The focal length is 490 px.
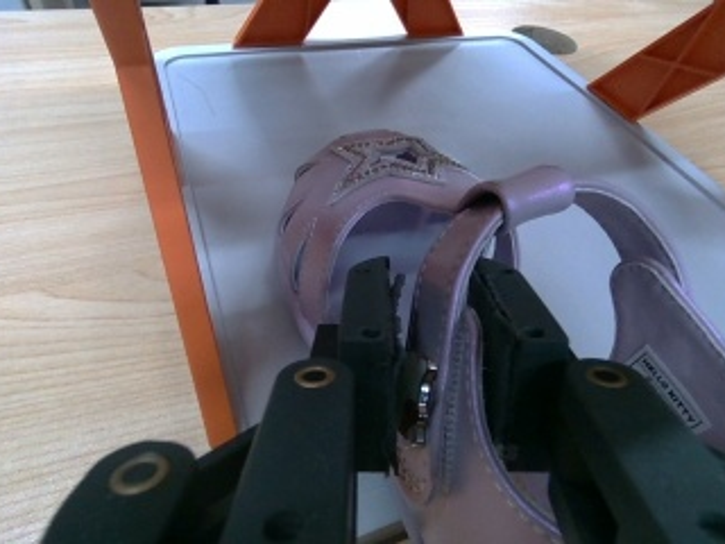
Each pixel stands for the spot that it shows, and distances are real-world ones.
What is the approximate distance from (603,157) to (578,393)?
0.212 metres

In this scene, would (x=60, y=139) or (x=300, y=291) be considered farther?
(x=60, y=139)

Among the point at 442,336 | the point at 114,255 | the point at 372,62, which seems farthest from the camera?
the point at 372,62

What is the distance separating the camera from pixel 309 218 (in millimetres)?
135

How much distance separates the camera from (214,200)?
19.2cm

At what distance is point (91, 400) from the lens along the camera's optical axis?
0.143 meters

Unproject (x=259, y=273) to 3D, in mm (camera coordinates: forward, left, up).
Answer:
(170, 35, 0)

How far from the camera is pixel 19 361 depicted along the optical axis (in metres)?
0.149

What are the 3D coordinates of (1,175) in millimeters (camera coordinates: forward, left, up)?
(203, 146, 39)

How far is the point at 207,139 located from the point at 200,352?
0.131m

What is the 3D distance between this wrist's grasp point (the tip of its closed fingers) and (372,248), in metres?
0.023

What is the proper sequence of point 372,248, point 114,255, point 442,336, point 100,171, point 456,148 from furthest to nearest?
point 456,148 → point 100,171 → point 114,255 → point 372,248 → point 442,336

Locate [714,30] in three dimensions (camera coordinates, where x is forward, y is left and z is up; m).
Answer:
(0.209, -0.155, 0.106)

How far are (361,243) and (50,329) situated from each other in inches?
4.14

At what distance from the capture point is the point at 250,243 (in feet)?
0.587

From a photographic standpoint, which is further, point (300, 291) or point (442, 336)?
point (300, 291)

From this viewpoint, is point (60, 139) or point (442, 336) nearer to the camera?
point (442, 336)

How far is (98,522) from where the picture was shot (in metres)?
0.048

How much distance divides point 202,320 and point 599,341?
0.127 meters

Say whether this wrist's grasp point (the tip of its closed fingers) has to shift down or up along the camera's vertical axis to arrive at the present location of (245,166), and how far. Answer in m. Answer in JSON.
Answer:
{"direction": "up", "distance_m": 0.052}

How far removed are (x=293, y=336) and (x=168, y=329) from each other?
0.042m

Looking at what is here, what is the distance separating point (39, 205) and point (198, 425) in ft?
0.385

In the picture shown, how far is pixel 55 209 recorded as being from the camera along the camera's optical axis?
193mm

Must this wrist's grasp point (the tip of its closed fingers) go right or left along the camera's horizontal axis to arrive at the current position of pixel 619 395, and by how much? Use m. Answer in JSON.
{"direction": "right", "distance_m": 0.019}

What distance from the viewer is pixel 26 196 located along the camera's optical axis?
0.643 ft

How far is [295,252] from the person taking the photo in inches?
5.42

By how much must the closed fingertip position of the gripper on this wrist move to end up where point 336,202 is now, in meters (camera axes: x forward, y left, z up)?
(0.015, 0.020, 0.025)
